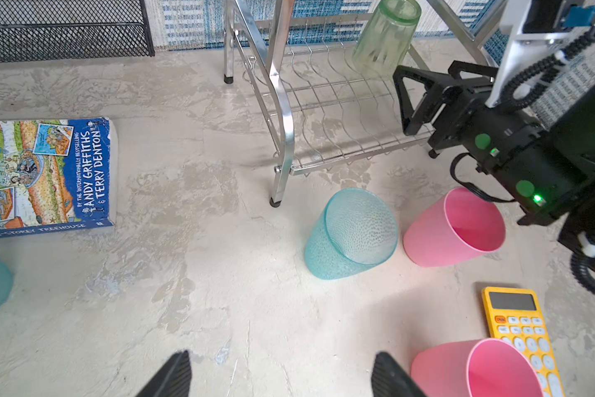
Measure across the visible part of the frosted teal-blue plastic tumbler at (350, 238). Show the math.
Real span ≈ 7.5 cm
Edges: (318, 220), (387, 259)
Apparent span = √((387 - 318)² + (259 - 220)²) = 79 px
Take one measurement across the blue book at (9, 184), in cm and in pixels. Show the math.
Real span ≈ 13.5 cm
Edges: (9, 121), (10, 236)
Apparent span = √((10 - 9)² + (236 - 121)²) = 115 px
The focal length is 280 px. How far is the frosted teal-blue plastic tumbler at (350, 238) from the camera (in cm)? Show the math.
Distance from the camera = focal length · real span / apparent span = 280 · 7.5 / 79 = 26.6 cm
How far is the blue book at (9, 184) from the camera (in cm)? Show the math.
Distance from the camera = focal length · real span / apparent span = 280 · 13.5 / 115 = 32.9 cm
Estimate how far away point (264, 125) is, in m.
0.46
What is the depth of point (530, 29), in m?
0.24
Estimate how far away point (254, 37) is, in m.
0.31
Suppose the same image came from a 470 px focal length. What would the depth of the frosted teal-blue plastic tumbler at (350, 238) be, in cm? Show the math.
Distance from the camera = focal length · real span / apparent span = 470 · 7.5 / 79 = 44.6 cm
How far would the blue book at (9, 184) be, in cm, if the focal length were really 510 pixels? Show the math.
Distance from the camera = focal length · real span / apparent span = 510 · 13.5 / 115 = 59.9 cm
